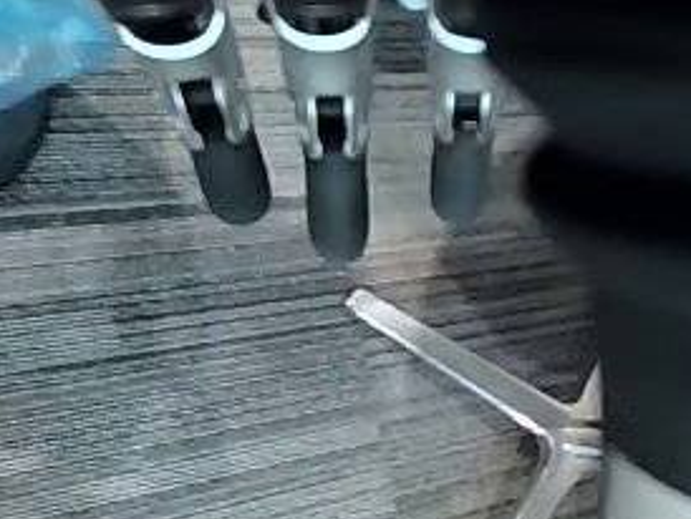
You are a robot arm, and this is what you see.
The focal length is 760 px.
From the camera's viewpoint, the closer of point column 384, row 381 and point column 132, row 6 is point column 132, row 6.
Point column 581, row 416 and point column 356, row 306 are 22.9 centimeters apart.
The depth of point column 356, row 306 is 66.8 centimeters.
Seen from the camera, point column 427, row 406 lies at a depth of 68.4 centimeters.
